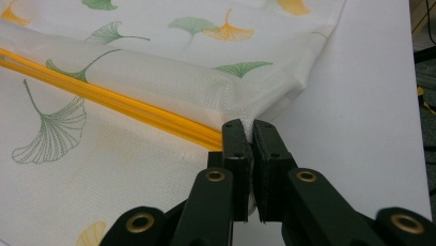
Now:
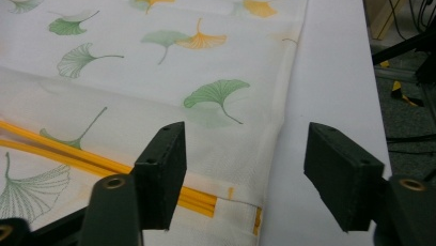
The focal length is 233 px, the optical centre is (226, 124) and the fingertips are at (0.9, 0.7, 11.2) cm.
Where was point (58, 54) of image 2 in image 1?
[88, 27]
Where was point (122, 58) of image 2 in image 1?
[148, 40]
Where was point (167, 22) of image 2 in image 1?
[194, 9]
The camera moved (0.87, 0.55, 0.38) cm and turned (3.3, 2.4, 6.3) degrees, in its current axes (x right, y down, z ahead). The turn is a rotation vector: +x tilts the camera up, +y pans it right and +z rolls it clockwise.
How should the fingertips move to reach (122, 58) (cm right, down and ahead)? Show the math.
Match in image 1: (148, 40)
Lens distortion: small
Without the rotation = (148, 40) rotated by (-3.3, -2.4, -6.3) degrees = (130, 63)
Shift in x = 130 - 122 = 8 px, too small to triangulate
Depth by eye ≈ 23.2 cm
Right of the camera = (x - centre x) × depth / focal length = (122 - 226) × 23.2 / 233 = -10.4 cm
Down from the camera = (y - centre y) × depth / focal length = (58 - 124) × 23.2 / 233 = -6.6 cm
Offset = (right, down, depth) - fingertips = (-10.4, -6.6, 23.2) - (0.9, 0.7, 11.2) = (-11.3, -7.3, 12.0) cm
Between the fingers? no
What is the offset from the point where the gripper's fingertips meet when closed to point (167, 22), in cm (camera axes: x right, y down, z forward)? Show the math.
Match in image 1: (194, 9)
Lens distortion: small
Without the rotation = (194, 9) rotated by (-3.3, -2.4, -6.3) degrees = (173, 29)
Shift in y = 29 - 22 = 7 px, too small to triangulate
Depth by eye ≈ 27.3 cm
Right of the camera = (x - centre x) × depth / focal length = (167 - 226) × 27.3 / 233 = -6.9 cm
Down from the camera = (y - centre y) × depth / focal length = (22 - 124) × 27.3 / 233 = -12.0 cm
Offset = (right, down, depth) - fingertips = (-6.9, -12.0, 27.3) - (0.9, 0.7, 11.2) = (-7.8, -12.7, 16.1) cm
Between the fingers? no
